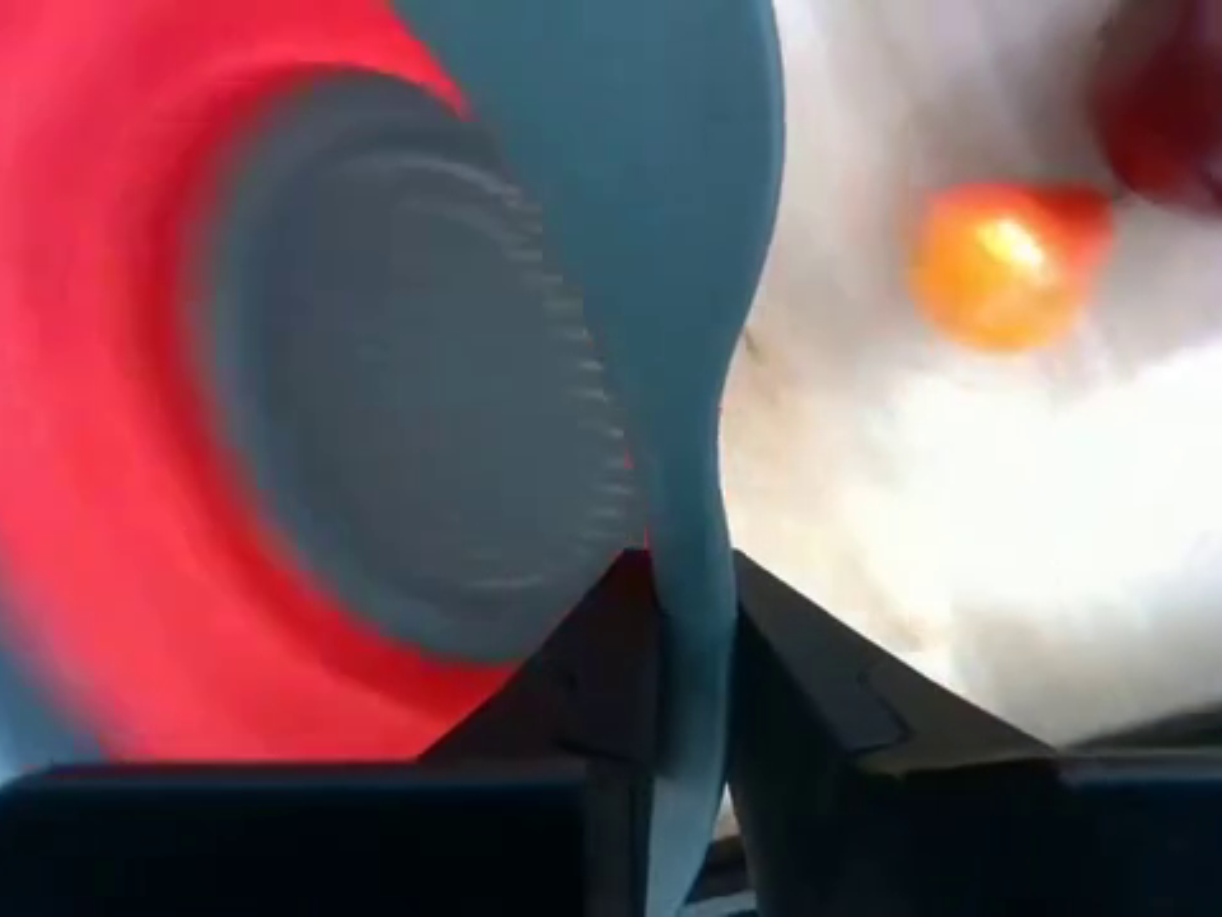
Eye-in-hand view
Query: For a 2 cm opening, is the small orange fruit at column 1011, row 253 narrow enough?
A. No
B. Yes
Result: A.
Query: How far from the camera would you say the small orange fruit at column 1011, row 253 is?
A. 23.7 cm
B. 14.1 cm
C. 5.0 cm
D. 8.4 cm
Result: B.
